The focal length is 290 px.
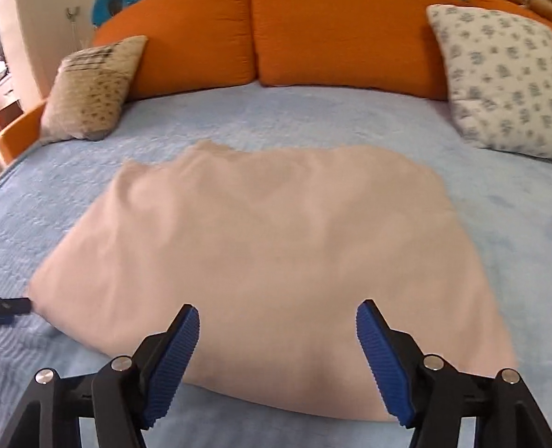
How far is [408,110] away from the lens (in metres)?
0.675

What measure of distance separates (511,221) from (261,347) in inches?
16.92

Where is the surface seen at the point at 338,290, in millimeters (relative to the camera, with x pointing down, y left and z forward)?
(52, -49, 217)

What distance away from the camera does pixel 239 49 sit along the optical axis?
787mm

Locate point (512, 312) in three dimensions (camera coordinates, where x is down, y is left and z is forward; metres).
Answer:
(0.099, -0.267, 0.230)

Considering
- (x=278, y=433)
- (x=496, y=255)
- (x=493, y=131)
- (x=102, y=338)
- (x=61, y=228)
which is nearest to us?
(x=278, y=433)

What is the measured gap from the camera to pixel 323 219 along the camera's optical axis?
266mm

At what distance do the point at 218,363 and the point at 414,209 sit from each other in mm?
246

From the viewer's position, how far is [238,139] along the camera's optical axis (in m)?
0.594

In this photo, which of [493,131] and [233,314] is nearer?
[233,314]

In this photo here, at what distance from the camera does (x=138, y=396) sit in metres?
0.063

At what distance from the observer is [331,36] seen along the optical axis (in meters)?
0.685

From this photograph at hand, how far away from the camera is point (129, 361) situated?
0.232 feet

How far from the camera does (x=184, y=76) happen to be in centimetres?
83.3

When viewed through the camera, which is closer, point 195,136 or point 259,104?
point 195,136

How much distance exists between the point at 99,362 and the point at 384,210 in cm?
34.6

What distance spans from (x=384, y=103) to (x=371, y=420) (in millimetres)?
753

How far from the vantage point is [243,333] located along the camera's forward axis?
20.3 cm

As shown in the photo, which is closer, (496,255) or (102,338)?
(102,338)

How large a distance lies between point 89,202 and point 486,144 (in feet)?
2.911

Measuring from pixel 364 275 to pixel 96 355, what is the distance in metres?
0.289

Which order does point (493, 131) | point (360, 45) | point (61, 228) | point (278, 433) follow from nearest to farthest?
1. point (278, 433)
2. point (61, 228)
3. point (493, 131)
4. point (360, 45)

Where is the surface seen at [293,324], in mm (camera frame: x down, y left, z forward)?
(75, -13, 204)
